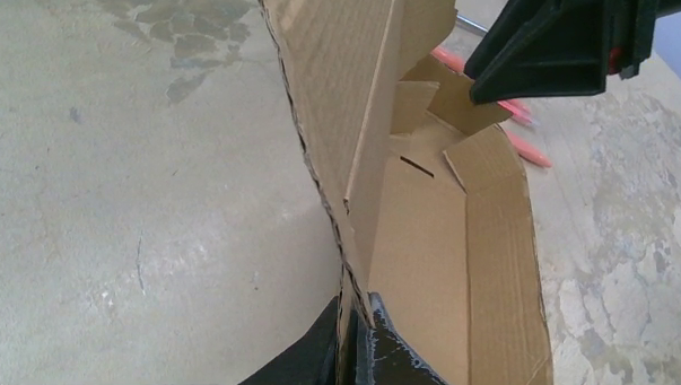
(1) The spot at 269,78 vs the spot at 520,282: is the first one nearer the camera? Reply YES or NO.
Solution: NO
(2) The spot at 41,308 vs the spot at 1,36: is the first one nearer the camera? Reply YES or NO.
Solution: YES
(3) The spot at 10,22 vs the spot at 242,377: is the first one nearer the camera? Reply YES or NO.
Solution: NO
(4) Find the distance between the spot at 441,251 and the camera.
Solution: About 11.9 in from the camera.
